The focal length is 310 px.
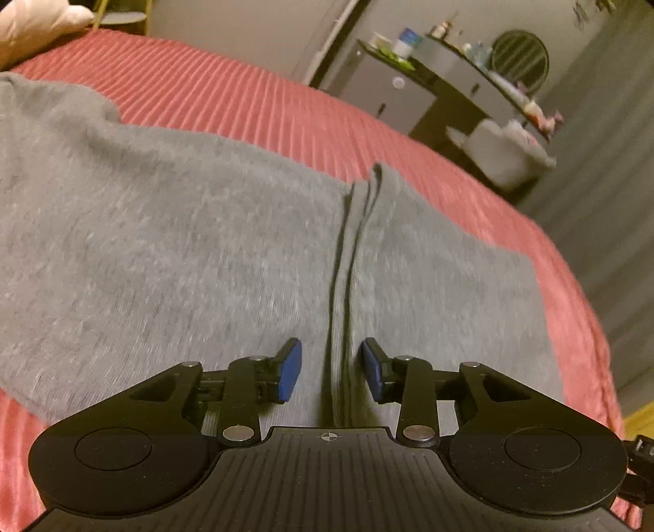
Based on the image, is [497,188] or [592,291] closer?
[592,291]

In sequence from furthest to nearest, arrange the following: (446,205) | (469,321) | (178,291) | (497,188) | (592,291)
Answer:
(497,188) > (592,291) > (446,205) > (469,321) > (178,291)

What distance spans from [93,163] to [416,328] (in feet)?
0.808

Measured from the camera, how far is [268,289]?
18.0cm

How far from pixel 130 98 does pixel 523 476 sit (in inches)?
16.05

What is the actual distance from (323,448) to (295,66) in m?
1.884

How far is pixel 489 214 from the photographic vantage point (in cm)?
51.7

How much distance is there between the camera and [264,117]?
1.102 feet

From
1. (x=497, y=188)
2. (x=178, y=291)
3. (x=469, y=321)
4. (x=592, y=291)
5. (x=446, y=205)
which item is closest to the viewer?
(x=178, y=291)

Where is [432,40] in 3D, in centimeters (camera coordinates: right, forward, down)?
(54.1, 122.5, -119.0)

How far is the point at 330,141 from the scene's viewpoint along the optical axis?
0.366 m

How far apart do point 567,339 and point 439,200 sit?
0.339m

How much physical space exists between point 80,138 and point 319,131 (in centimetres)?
28.5

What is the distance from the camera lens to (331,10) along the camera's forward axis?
126.5 centimetres

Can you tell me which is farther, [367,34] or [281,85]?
[367,34]

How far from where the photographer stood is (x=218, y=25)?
125.4 centimetres

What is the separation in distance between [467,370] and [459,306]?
153 millimetres

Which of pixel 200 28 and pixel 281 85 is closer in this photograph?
pixel 281 85

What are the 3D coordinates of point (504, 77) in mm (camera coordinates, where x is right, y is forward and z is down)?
(1109, 1446, -1206)

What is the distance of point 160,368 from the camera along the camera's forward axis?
123 millimetres

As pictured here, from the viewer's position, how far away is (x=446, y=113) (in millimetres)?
1436

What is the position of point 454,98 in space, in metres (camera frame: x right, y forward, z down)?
(0.659, 1.350, -0.889)

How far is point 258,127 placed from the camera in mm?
317
